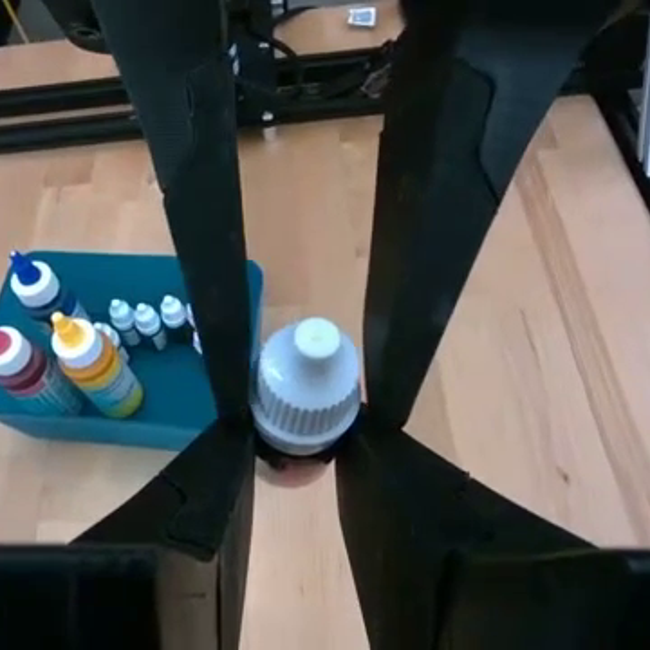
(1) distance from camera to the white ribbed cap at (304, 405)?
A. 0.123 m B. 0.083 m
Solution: B. 0.083 m
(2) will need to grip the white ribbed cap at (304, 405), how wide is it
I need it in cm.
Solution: 1.5 cm
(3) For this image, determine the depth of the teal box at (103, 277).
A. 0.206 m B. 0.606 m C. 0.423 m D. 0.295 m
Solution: C. 0.423 m
